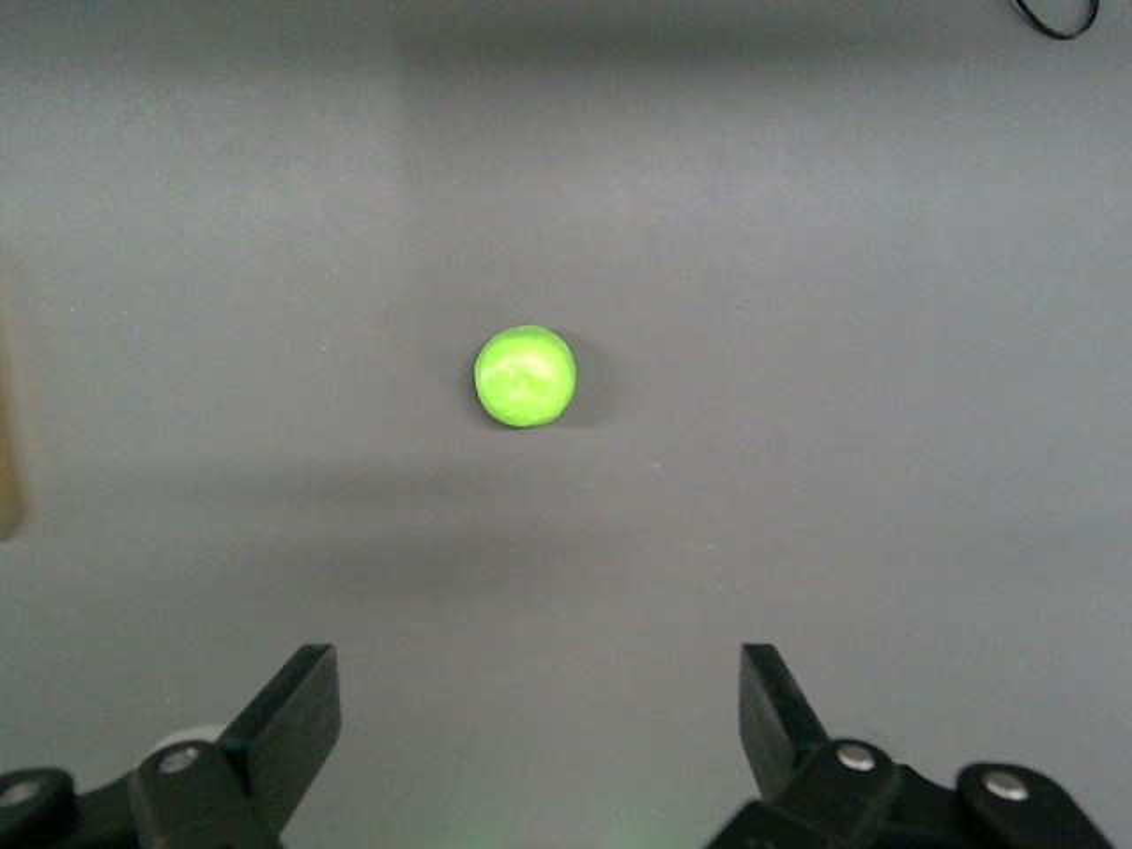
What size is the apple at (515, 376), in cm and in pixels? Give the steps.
Physical size ≈ 7.8 cm
Edge pixels: (473, 376), (577, 376)
Apparent size = 577 − 473 = 104 px
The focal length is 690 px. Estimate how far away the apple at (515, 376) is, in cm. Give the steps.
Distance = focal length × physical size ÷ apparent size = 690 × 7.8 ÷ 104 = 51.8 cm
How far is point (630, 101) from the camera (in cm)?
52.6
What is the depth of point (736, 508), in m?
0.591
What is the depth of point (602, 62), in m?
0.520
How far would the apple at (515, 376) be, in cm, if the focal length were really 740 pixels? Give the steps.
Distance = focal length × physical size ÷ apparent size = 740 × 7.8 ÷ 104 = 55.5 cm
